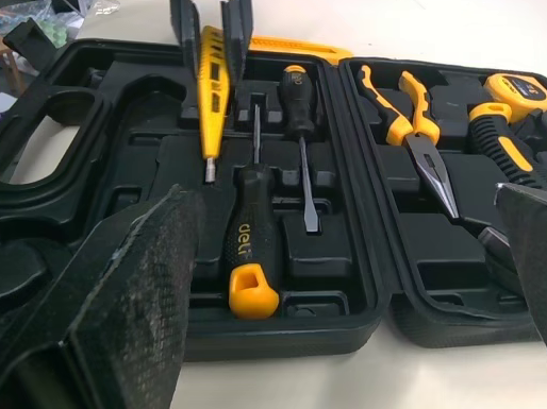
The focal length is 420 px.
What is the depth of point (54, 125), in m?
0.25
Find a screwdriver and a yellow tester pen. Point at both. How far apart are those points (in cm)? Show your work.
Screwdriver: pixel (295, 85), depth ≈ 28.8 cm
Yellow tester pen: pixel (212, 79), depth ≈ 25.8 cm
Offset across the image ≈ 4.9 cm
Depth offset = 28.8 − 25.8 = 3.0 cm
Total distance = √(offset across the image² + depth offset²) = √(4.9² + 3.0²) = 5.7 cm
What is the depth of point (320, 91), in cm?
29.3
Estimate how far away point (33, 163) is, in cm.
22.6
